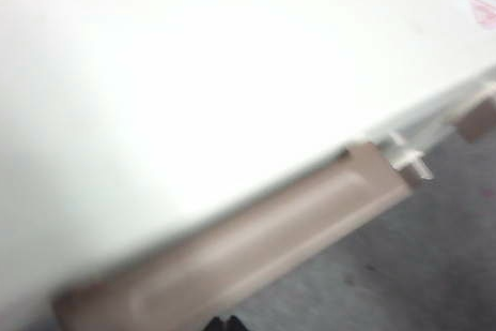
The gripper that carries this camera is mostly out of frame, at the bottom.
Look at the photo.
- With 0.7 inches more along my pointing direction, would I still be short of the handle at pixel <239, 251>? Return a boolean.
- true
